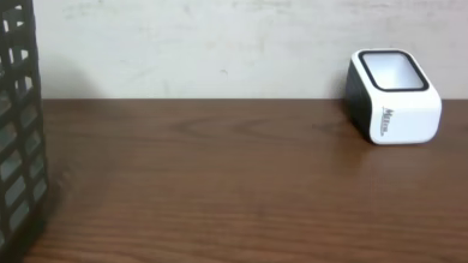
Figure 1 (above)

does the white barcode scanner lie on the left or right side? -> right
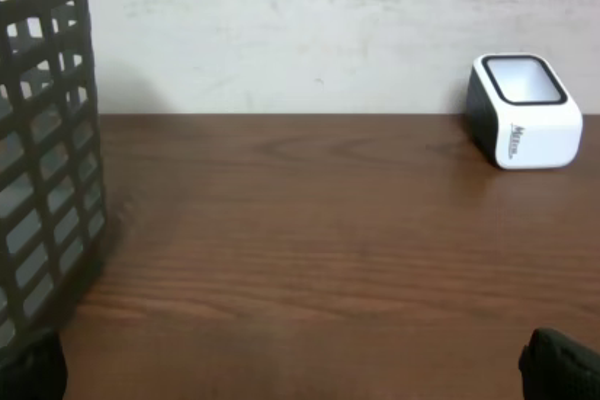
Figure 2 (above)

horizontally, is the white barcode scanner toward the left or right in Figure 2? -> right
